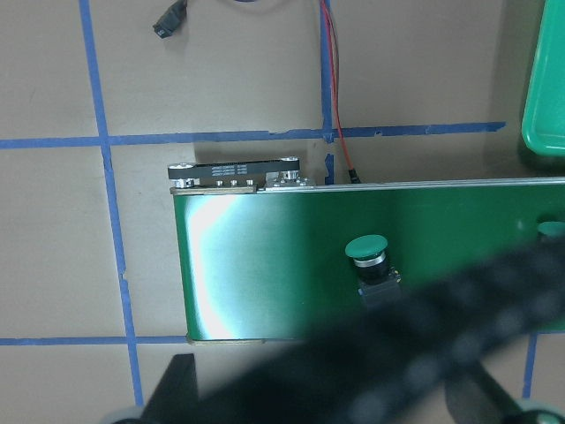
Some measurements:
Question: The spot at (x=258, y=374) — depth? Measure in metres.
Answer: Around 0.194 metres.

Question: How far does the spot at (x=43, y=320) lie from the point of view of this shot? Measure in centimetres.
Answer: About 49.2 centimetres from the camera.

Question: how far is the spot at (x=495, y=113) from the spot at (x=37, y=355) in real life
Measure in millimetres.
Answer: About 600 millimetres apart.

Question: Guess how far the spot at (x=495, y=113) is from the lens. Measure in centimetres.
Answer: About 42.5 centimetres.

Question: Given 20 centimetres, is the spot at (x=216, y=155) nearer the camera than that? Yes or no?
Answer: No.

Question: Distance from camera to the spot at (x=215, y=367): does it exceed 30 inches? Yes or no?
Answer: No.

